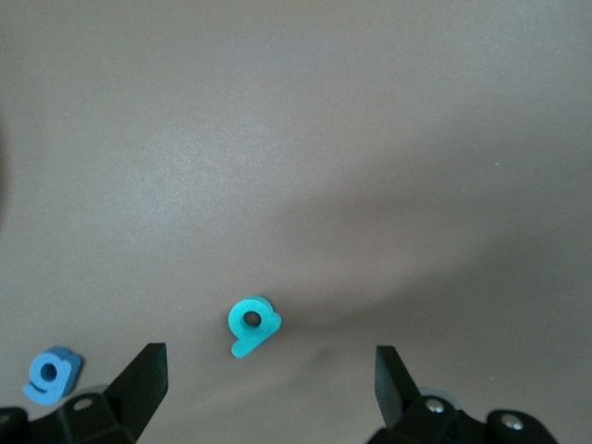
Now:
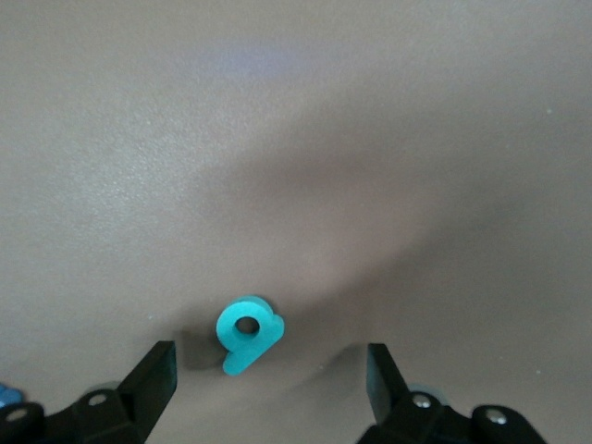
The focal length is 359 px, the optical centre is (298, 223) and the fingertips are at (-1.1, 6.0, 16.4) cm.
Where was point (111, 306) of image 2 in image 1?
[151, 297]
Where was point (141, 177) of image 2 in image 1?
[181, 200]
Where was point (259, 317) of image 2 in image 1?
[261, 313]
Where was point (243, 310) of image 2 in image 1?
[250, 306]
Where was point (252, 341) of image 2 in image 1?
[255, 331]
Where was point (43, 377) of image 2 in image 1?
[96, 348]
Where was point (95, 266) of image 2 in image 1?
[143, 265]
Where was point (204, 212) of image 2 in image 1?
[226, 229]
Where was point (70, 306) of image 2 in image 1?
[122, 294]
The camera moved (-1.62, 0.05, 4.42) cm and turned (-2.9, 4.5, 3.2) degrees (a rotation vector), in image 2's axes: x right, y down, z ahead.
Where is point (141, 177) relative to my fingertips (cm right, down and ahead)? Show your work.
In image 1: (181, 200)
Lens distortion: small, but the shift is too small to rely on once the turn is undone
Estimated depth: about 14.5 cm
Right of the camera = (x - centre x) * depth / focal length = (141 - 298) * 14.5 / 359 = -6.3 cm
Down from the camera = (y - centre y) * depth / focal length = (177 - 223) * 14.5 / 359 = -1.9 cm
From the fingertips = (right, down, depth) - fingertips = (-6.3, -1.9, 14.5) - (-1.1, 6.0, 16.4) = (-5.2, -7.9, -1.9) cm
If I closed now, would that point be between the fingertips? no
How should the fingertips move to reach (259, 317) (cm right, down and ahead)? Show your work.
In image 1: (261, 313)
Lens distortion: small
Without the rotation = (261, 313) rotated by (2.9, -4.5, -3.2) degrees = (237, 297)
Disparity in x = 237 - 259 = -22 px
Pixels from centre = 237 - 298 = -61 px
Depth = (focal length * move right - pixels from centre * move ahead) / disparity = (359 * (-1.62) - (-61) * 4.42) / (-22) = (-581.58 - (-269.62)) / (-22) = -311.96 / (-22) = 14.2 cm
Right of the camera = (x - centre x) * depth / focal length = (259 - 298) * 14.2 / 359 = -1.5 cm
Down from the camera = (y - centre y) * depth / focal length = (317 - 223) * 14.2 / 359 = 3.7 cm
From the fingertips = (right, down, depth) - fingertips = (-1.5, 3.7, 14.2) - (-1.1, 6.0, 16.4) = (-0.4, -2.3, -2.2) cm
If I closed now, would that point be between the fingertips? no
